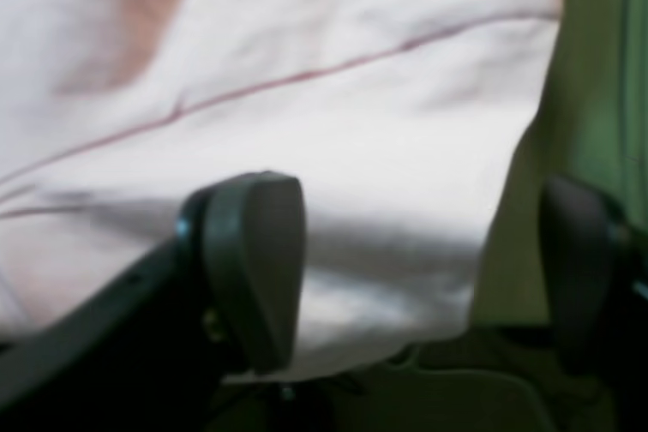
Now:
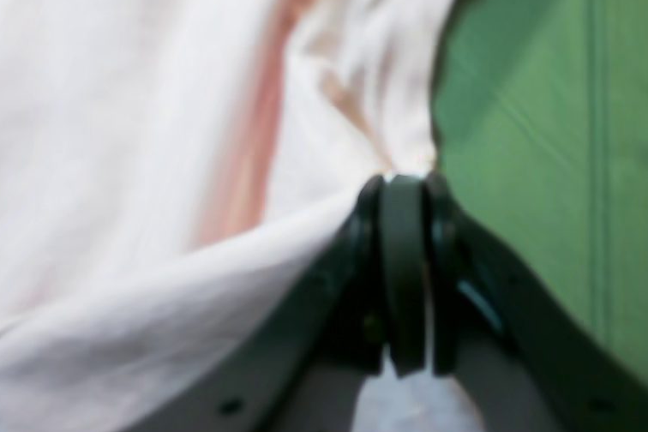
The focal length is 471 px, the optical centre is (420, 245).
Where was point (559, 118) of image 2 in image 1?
out of view
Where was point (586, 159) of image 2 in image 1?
out of view
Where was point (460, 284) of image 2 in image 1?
on the gripper
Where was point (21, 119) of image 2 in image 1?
out of view
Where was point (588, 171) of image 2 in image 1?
out of view
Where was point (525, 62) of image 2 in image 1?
out of view
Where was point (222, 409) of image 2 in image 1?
on the gripper
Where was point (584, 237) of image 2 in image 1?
out of view
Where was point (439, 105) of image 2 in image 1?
out of view
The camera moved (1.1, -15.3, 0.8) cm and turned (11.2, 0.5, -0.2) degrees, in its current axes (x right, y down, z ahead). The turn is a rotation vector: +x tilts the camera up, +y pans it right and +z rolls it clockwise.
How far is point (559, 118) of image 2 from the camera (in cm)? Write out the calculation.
Same point in image 1: out of view, so can't triangulate
Depth ≈ 20.7 cm
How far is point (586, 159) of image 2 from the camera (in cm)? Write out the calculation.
Same point in image 1: out of view, so can't triangulate
Depth ≈ 20.3 cm
